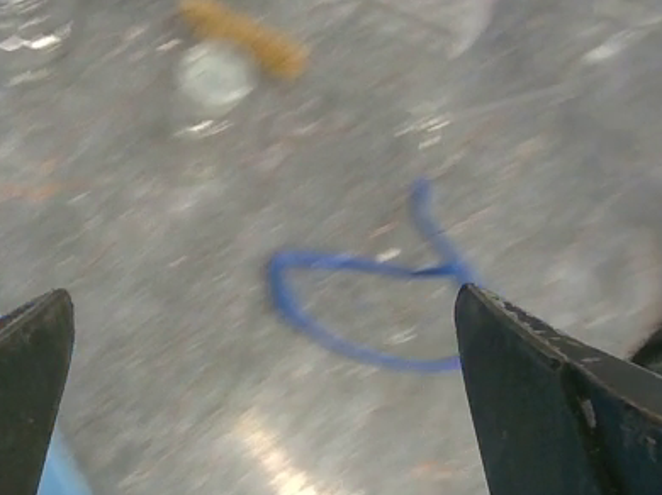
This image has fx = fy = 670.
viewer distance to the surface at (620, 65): 58.3 centimetres
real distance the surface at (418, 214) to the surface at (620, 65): 26.3 centimetres
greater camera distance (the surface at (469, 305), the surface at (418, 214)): the surface at (418, 214)
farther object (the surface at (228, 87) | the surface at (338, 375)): the surface at (338, 375)
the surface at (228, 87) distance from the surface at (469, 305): 23.1 centimetres
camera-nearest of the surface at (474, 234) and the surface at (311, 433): the surface at (311, 433)
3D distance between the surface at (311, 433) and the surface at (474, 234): 17.9 centimetres
